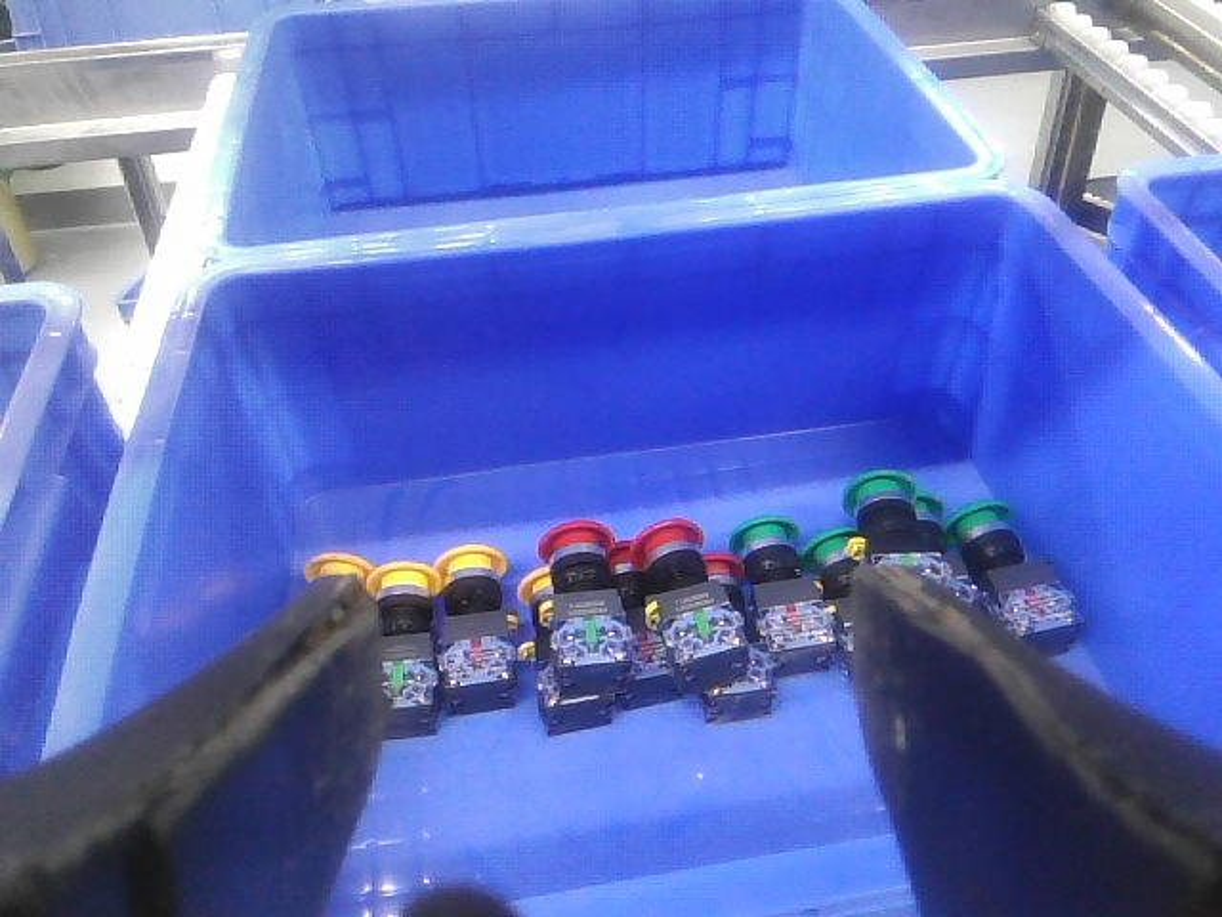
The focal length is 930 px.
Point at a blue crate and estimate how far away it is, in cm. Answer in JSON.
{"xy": [388, 115], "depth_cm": 72.7}
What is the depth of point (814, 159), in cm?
75.6
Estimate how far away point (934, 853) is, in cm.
9.6
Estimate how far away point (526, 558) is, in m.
0.511
